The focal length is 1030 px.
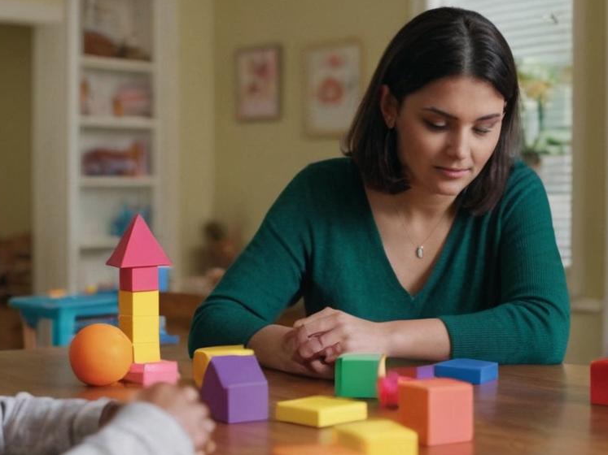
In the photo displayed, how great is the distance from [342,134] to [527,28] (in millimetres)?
1118

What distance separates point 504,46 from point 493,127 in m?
0.15

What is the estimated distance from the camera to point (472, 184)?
79.9 inches

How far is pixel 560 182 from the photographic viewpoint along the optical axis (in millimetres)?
4553

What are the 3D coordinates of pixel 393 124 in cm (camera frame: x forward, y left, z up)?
(207, -18, 20)

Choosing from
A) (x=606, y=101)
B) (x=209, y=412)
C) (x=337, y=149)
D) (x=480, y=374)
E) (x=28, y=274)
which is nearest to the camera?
(x=209, y=412)

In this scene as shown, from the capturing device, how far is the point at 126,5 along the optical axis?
6.06 meters

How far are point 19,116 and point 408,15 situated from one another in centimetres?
314

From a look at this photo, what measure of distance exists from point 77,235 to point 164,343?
3.81 meters

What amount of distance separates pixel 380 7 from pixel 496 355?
12.6ft

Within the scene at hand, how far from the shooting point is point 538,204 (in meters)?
2.03

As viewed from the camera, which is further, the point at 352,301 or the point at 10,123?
the point at 10,123

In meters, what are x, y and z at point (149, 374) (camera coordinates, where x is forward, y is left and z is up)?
(1.55, 0.23, -0.22)

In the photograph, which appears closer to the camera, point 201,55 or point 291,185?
point 291,185

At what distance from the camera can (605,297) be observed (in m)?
4.18

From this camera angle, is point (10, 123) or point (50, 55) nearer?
point (50, 55)

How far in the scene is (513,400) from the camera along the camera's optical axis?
4.65 ft

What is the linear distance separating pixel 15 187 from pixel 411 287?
5.49 meters

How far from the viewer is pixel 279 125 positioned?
19.5 ft

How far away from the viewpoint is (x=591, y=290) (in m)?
4.42

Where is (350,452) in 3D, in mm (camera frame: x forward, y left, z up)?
(881, -39, -193)

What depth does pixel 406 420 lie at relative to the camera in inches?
46.5

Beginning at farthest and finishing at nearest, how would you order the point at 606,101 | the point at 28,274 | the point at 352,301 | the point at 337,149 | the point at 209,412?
1. the point at 28,274
2. the point at 337,149
3. the point at 606,101
4. the point at 352,301
5. the point at 209,412
